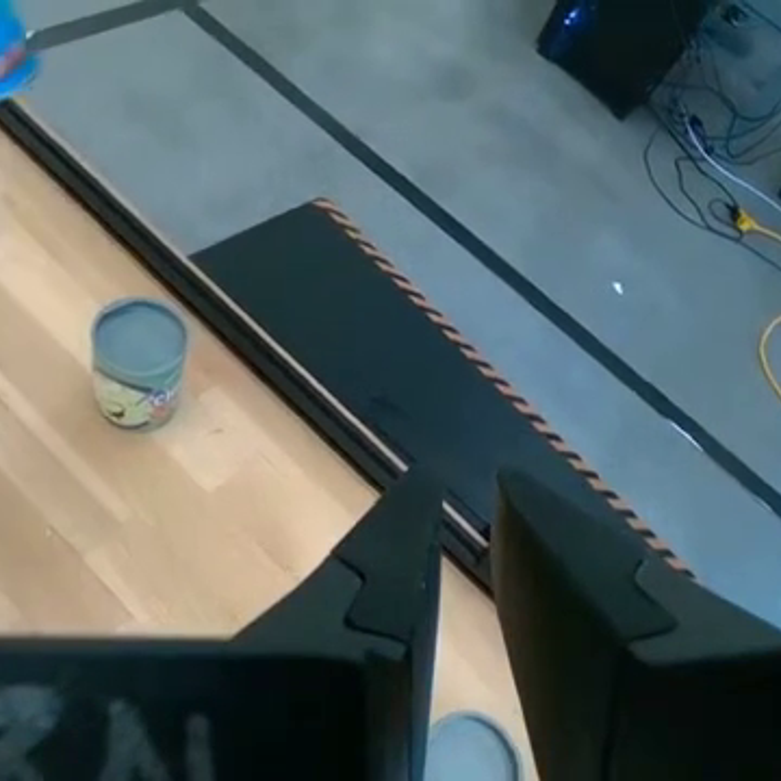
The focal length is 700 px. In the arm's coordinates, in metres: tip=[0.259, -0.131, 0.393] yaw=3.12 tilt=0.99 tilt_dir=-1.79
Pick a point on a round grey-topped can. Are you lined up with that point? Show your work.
Round grey-topped can: at (137, 328)
Going straight down, the gripper lands at: (213, 771)
Error right in the picture ≈ -0.099 m
Error up in the picture ≈ 0.258 m
Picture right, in the arm's axes = (cos(yaw), sin(yaw)) = (cos(3.12), sin(3.12)) = (-1.000, 0.022)
Picture up, in the arm's axes = (-sin(yaw), cos(yaw)) = (-0.022, -1.000)
Move = error right · picture right + error up · picture up = -0.099 · (-1.000, 0.022) + 0.258 · (-0.022, -1.000) = (0.093, -0.260) m
Goal = tip + move = (0.259, -0.131) + (0.093, -0.260) = (0.352, -0.391) m
Distance to move = √(0.093² + (-0.260)²) = 0.276 m
Lined up (within 0.02 m)? 0.276 ≥ 0.02, so no
